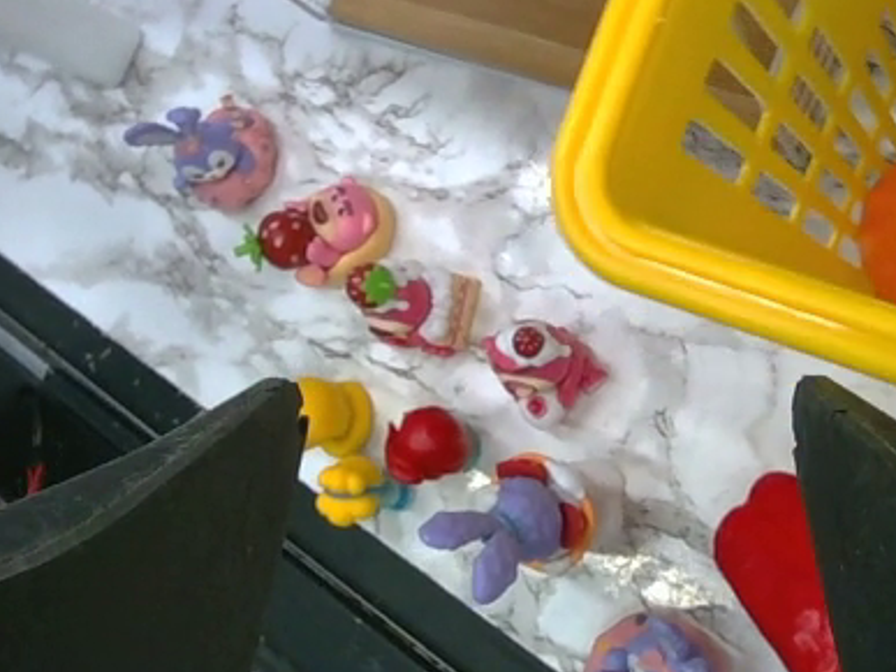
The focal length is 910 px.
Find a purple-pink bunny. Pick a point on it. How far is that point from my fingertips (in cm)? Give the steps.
Where the fingertips would meet: pixel (542, 396), depth ~ 14.9 cm
Purple-pink bunny: pixel (221, 149), depth ~ 50.8 cm
Ahead = object depth - fingertip depth = 50.8 - 14.9 = 35.9 cm
Right of the fingertips ~ -19.5 cm
Down from the fingertips ~ -9.0 cm
Straight-line distance = sqrt(ahead**2 + right**2 + down**2) = sqrt(35.9**2 + (-19.5)**2 + (-9.0)**2) = 41.8 cm
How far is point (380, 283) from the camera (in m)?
0.413
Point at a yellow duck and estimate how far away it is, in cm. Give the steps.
Pixel: (355, 490)
Opposite edges: (315, 504), (384, 477)
Span in pixels = sqrt((384 - 315)**2 + (504 - 477)**2) = 74 px
Physical span ~ 3.4 cm
Depth = focal length * physical span / span in pixels = 910 * 3.4 / 74 = 41.8 cm
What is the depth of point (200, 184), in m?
0.513
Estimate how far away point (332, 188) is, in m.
0.476
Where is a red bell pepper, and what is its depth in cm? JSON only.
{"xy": [762, 543], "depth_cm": 34.1}
